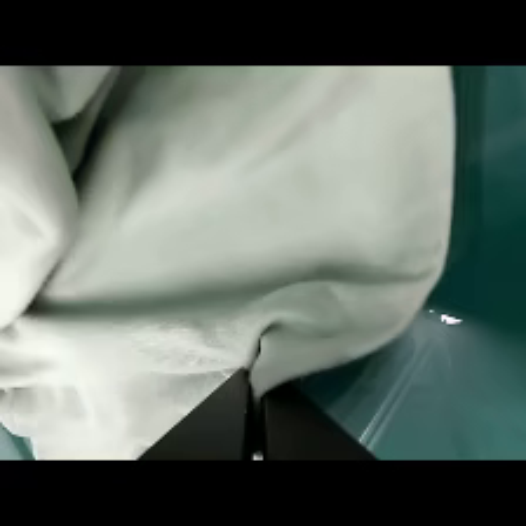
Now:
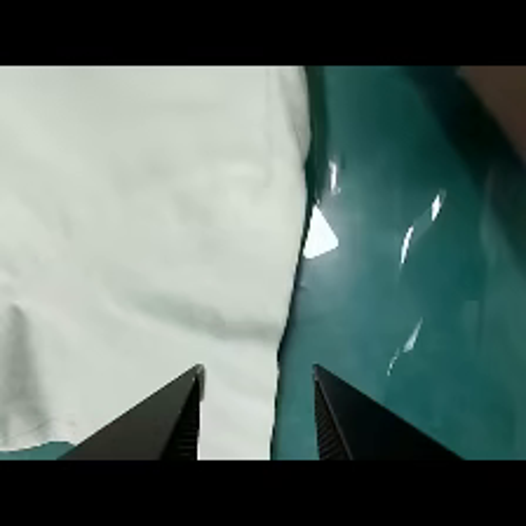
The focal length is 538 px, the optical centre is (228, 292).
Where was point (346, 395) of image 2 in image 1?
on the gripper
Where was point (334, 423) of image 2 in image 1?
on the gripper
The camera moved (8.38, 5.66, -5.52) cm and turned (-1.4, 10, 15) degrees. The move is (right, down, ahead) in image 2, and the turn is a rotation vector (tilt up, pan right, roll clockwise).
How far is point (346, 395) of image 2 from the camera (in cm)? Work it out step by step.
Same point in image 1: it moves with the camera, so can't triangulate
Depth by eye ≈ 13.8 cm
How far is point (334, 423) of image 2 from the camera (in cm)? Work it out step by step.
Same point in image 1: it moves with the camera, so can't triangulate
Depth by eye ≈ 13.3 cm
